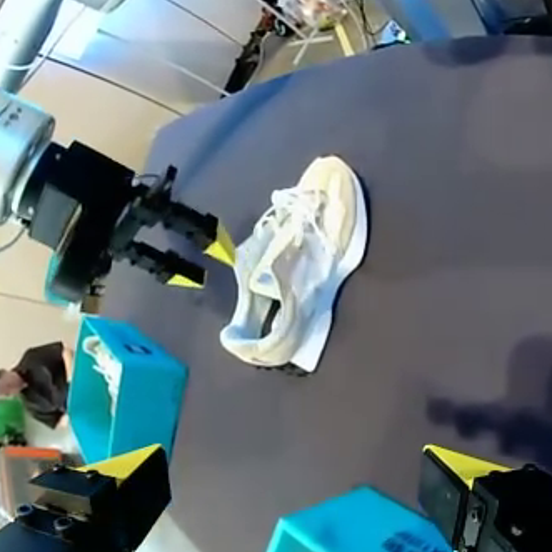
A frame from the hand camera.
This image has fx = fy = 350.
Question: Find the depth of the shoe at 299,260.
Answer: Around 383mm.

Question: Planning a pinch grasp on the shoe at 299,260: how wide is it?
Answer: Something like 131mm.

